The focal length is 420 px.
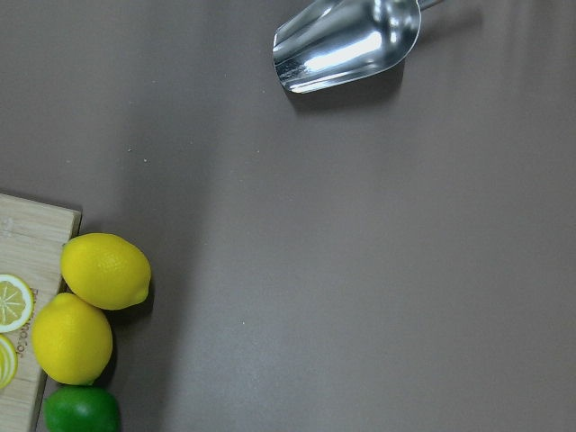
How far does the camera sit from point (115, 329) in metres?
0.43

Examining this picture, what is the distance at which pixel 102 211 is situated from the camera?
43.5cm

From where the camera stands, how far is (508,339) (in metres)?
0.45

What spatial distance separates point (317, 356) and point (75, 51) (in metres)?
0.41

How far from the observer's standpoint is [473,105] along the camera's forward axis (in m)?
0.45

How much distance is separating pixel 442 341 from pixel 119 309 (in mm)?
331

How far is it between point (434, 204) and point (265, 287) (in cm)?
20.0

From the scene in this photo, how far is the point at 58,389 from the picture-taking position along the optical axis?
0.43 m

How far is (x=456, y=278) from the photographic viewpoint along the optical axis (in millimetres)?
444

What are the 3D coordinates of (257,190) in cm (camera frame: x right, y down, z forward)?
(-3.3, -2.6, 43.9)

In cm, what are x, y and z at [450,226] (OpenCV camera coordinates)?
(17.2, 1.2, 44.4)

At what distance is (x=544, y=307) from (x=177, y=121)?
43.9 cm

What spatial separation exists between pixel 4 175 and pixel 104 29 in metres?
0.19

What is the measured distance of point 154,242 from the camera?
1.432ft

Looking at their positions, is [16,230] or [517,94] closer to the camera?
[16,230]

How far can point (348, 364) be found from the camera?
0.44 meters

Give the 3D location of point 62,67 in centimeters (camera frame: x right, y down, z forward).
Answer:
(-23.8, -15.5, 43.6)

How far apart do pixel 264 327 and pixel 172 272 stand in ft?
0.37

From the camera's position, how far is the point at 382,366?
441mm

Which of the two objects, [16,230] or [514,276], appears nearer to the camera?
[16,230]
